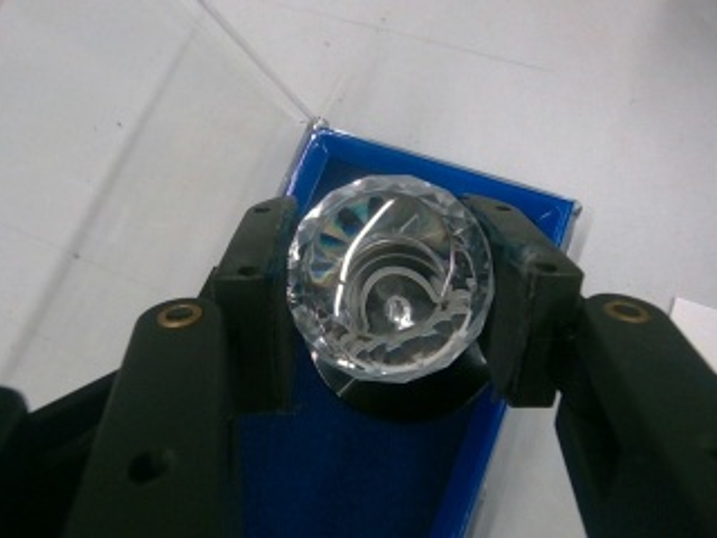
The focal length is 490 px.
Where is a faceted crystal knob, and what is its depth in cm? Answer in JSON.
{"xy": [388, 254], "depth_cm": 9.4}
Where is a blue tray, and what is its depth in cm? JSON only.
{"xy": [348, 476], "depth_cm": 13.1}
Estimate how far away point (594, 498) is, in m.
0.070
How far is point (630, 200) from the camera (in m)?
0.153
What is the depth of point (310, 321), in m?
0.089
